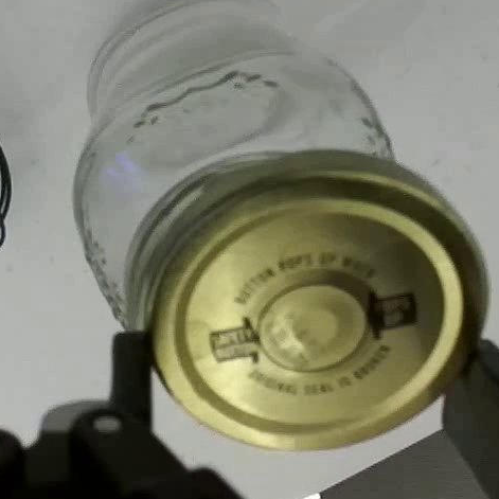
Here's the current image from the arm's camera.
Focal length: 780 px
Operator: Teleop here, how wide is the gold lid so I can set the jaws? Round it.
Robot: Approximately 6 cm.
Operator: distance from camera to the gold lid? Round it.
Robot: Approximately 15 cm.
